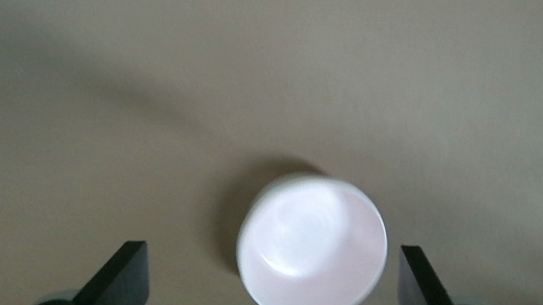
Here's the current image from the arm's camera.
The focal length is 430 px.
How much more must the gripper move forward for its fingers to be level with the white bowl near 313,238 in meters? about 0.184 m
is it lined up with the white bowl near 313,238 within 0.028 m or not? no
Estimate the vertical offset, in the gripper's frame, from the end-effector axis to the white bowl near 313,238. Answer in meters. 0.062 m down
